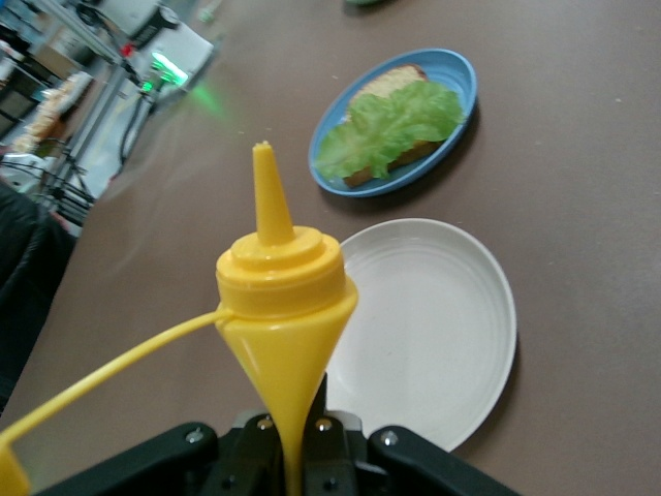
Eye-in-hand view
1. Please verify whether the lens is less than 23 inches from the spot at <515, 223>. Reply YES or NO.
YES.
2. how far the spot at <567, 138> from the spot at <162, 422>
No need to be exact.
About 19 inches.
3. How far off is the spot at <190, 456> from whoever took this picture? No need to be exact.
It's about 4 inches away.
4. What's the camera's distance to the spot at <162, 422>? No need to be exact.
It's roughly 17 inches from the lens.
5. Guess how far the spot at <506, 465> is from the lens. No need to be exact.
The spot at <506, 465> sits about 10 inches away.
6. Is the spot at <217, 157> set back farther from the camera than the spot at <567, 138>? Reply YES or NO.
YES.
7. What distance is there between the spot at <190, 456> and the spot at <506, 465>? No need to be exact.
approx 8 inches
8. please estimate depth for the spot at <135, 228>
No need to be exact.
Roughly 29 inches from the viewpoint.
